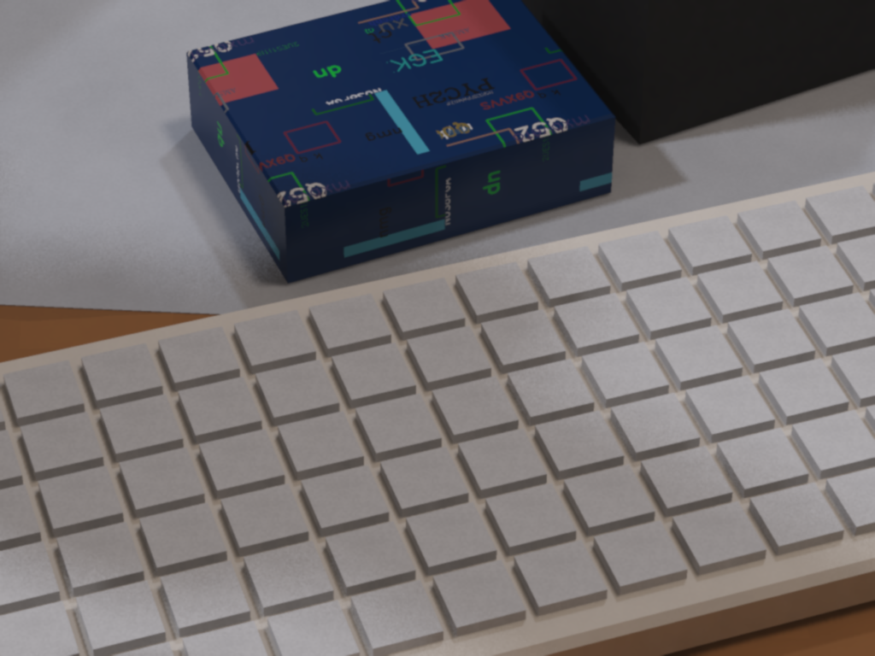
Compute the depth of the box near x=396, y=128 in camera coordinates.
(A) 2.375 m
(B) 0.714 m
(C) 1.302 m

B

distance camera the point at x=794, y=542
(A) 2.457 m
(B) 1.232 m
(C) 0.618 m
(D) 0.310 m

C

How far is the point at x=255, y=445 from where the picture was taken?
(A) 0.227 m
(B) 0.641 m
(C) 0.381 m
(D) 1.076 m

B

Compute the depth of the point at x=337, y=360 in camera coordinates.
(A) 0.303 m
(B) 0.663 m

B

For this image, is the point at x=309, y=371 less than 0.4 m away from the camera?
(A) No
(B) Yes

A

